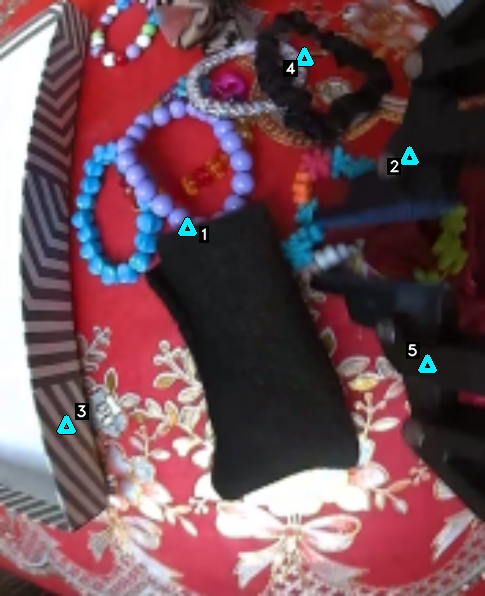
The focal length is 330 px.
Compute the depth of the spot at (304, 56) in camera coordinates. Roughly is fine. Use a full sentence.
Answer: The spot at (304, 56) has a depth from the camera of 13 centimetres.
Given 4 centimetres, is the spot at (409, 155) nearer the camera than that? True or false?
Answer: False
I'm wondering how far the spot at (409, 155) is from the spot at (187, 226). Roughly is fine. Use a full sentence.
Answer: The distance separating the spot at (187, 226) and the spot at (409, 155) is roughly 8 centimetres.
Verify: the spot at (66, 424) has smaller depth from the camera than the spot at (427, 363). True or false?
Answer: False
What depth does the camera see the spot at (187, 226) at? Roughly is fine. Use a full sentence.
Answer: From the lens, the spot at (187, 226) is about 12 centimetres away.
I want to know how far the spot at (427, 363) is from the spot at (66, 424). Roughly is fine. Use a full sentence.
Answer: The Euclidean distance from the spot at (427, 363) to the spot at (66, 424) measures 15 centimetres.
